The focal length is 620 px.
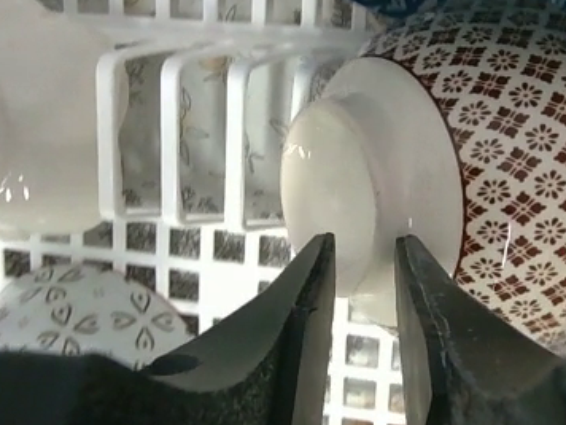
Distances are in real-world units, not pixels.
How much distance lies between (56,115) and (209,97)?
2.60 inches

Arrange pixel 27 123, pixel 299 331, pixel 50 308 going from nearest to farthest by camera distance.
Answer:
pixel 299 331 < pixel 27 123 < pixel 50 308

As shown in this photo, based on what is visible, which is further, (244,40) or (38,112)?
(244,40)

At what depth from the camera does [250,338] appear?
0.275ft

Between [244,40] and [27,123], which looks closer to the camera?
[27,123]

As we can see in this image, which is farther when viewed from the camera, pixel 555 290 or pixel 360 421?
pixel 360 421

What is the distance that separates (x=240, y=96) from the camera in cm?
20.6

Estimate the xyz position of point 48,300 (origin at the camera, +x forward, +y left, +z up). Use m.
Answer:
(0.271, 0.094, -0.035)

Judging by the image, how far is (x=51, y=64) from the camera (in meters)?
0.219

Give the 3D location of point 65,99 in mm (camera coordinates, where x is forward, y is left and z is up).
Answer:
(219, 73, 39)

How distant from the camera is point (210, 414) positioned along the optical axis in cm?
4.8

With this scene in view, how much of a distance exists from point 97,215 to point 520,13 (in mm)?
166

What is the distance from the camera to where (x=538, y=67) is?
0.142m

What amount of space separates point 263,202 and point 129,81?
75 mm

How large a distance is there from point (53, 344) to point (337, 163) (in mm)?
152

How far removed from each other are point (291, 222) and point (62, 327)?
12.5 cm

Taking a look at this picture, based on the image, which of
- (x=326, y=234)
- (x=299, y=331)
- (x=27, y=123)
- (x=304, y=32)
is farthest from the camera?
(x=304, y=32)

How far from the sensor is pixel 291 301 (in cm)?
9.8

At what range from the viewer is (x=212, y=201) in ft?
0.891

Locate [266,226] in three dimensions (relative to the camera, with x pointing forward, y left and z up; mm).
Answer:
(258, 6, -6)

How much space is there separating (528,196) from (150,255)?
18.4 centimetres

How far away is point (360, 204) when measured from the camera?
5.87 inches

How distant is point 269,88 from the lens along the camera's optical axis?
257 mm
